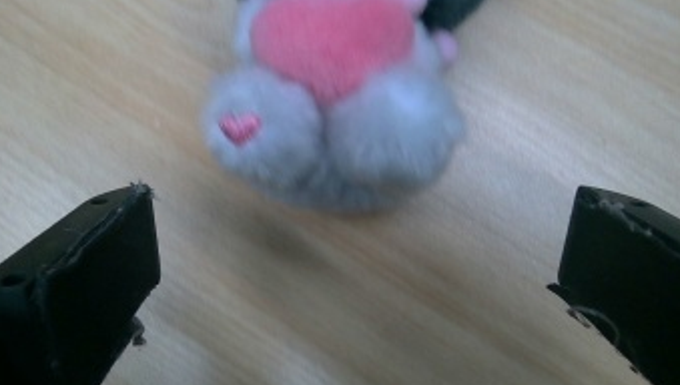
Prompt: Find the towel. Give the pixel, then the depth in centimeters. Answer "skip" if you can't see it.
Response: skip

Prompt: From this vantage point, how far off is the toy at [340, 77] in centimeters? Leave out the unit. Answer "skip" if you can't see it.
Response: 8.0

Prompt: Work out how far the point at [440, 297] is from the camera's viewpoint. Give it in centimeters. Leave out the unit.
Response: 12.3

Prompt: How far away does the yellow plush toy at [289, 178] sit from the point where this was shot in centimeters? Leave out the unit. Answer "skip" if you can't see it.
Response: skip

